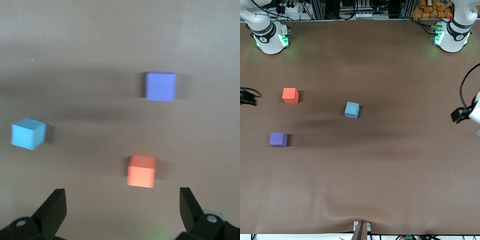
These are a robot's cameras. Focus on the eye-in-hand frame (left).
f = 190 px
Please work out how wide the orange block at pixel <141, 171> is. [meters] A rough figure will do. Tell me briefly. The estimated width of the orange block at pixel <141, 171> is 0.07 m.
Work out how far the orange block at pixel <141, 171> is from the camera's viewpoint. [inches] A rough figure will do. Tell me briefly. The camera sees the orange block at pixel <141, 171> at a depth of 20 in.
